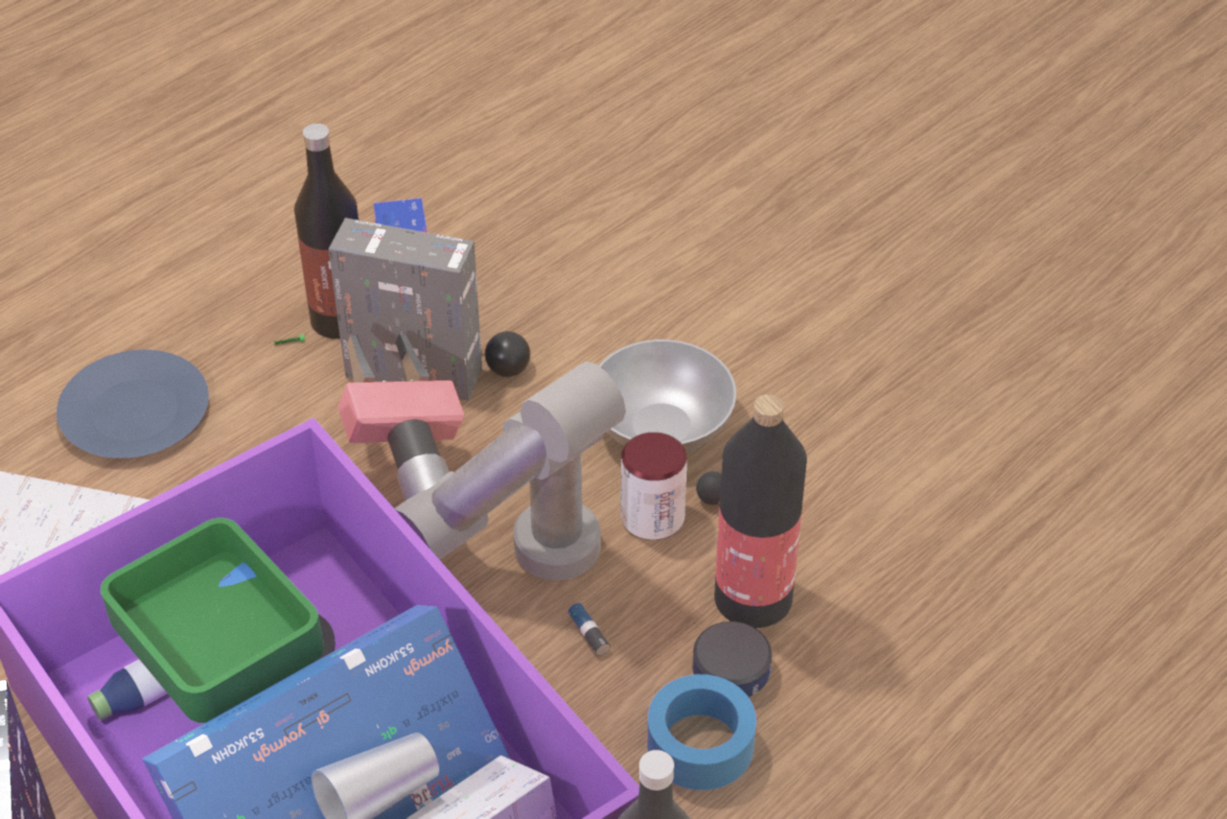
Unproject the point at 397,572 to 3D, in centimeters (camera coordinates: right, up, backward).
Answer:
(-23.3, -17.5, -222.7)

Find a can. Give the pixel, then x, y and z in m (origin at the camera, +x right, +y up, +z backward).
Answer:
(653,485), at (0.044, -0.085, -2.294)

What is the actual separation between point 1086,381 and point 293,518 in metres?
0.98

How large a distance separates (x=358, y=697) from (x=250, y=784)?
134 mm

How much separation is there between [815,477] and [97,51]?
4.239 feet

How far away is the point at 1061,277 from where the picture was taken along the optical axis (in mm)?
2674

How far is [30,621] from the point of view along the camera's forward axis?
216.6 centimetres

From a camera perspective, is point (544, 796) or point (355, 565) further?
point (355, 565)

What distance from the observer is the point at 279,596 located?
2.13 m

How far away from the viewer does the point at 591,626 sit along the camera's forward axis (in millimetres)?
2258

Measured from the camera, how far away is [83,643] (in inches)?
88.12

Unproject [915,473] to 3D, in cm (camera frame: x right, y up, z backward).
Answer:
(35.8, -7.5, -243.8)

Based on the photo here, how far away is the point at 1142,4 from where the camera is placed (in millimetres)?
3090

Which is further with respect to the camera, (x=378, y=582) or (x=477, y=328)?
(x=477, y=328)

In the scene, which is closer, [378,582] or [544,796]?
[544,796]

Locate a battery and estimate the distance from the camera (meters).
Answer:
(589,629), 2.256 meters

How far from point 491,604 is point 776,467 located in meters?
0.40

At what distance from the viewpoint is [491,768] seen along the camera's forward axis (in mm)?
2063

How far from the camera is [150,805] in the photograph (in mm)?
2117
